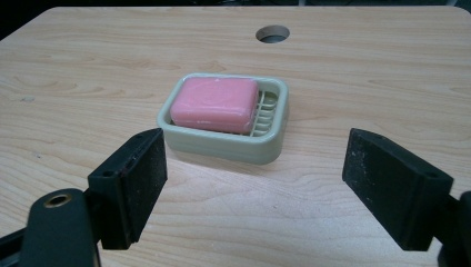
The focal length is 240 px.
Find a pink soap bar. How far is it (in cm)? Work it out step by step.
Position in the image: (214, 102)
Opposite edges: (174, 103), (256, 106)
Apparent size = sqrt((256 - 174)^2 + (106 - 103)^2) = 82 px
True size: about 7.7 cm
Distance = focal length * true size / apparent size = 240 * 7.7 / 82 = 22.5 cm
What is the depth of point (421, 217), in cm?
6.7
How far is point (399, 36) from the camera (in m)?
0.310
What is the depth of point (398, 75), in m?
0.269
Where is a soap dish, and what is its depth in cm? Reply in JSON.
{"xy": [252, 147], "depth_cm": 20.7}
